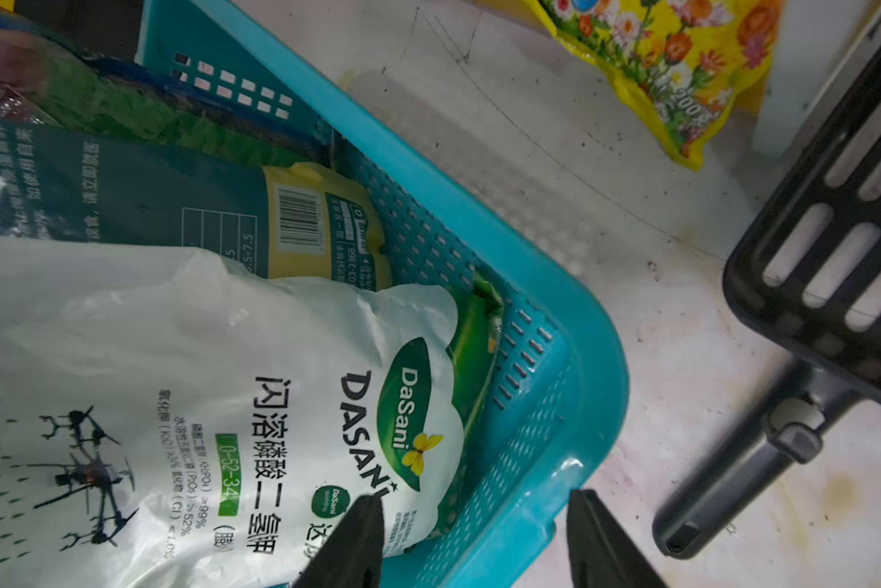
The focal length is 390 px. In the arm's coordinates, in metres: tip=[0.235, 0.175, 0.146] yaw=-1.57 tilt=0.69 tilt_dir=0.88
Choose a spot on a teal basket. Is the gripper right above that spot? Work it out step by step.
Teal basket: pixel (529, 483)
Where the gripper would land: (527, 463)
Offset right in the picture ≈ 0.001 m
Offset up in the picture ≈ -0.006 m
Picture right, in the arm's axes = (cos(yaw), sin(yaw)) = (cos(-1.57), sin(-1.57)) = (0.001, -1.000)
Picture up, in the arm's axes = (-sin(yaw), cos(yaw)) = (1.000, 0.001)
Move = offset right × picture right + offset up × picture up = 0.001 × (0.001, -1.000) + (-0.006) × (1.000, 0.001) = (-0.006, -0.001) m
Goal = tip + move = (0.235, 0.175) + (-0.006, -0.001) = (0.229, 0.174) m
Length of the move = √((-0.006)² + (-0.001)²) = 0.006 m
Lined up (within 0.02 m)? 0.006 < 0.02, so yes
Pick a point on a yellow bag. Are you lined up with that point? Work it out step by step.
Yellow bag: pixel (668, 16)
Where the gripper would land: (527, 463)
Offset right in the picture ≈ 0.031 m
Offset up in the picture ≈ 0.140 m
Picture right, in the arm's axes = (cos(yaw), sin(yaw)) = (cos(-1.57), sin(-1.57)) = (0.001, -1.000)
Picture up, in the arm's axes = (-sin(yaw), cos(yaw)) = (1.000, 0.001)
Move = offset right × picture right + offset up × picture up = 0.031 × (0.001, -1.000) + 0.140 × (1.000, 0.001) = (0.140, -0.031) m
Goal = tip + move = (0.235, 0.175) + (0.140, -0.031) = (0.375, 0.144) m
Length of the move = √(0.140² + (-0.031)²) = 0.143 m
Lined up (within 0.02 m)? 0.143 ≥ 0.02, so no
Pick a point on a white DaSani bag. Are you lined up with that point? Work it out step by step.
White DaSani bag: pixel (165, 408)
Where the gripper would land: (527, 463)
Offset right in the picture ≈ -0.129 m
Offset up in the picture ≈ 0.005 m
Picture right, in the arm's axes = (cos(yaw), sin(yaw)) = (cos(-1.57), sin(-1.57)) = (0.001, -1.000)
Picture up, in the arm's axes = (-sin(yaw), cos(yaw)) = (1.000, 0.001)
Move = offset right × picture right + offset up × picture up = -0.129 × (0.001, -1.000) + 0.005 × (1.000, 0.001) = (0.005, 0.129) m
Goal = tip + move = (0.235, 0.175) + (0.005, 0.129) = (0.240, 0.304) m
Length of the move = √(0.005² + 0.129²) = 0.129 m
Lined up (within 0.02 m)? 0.129 ≥ 0.02, so no
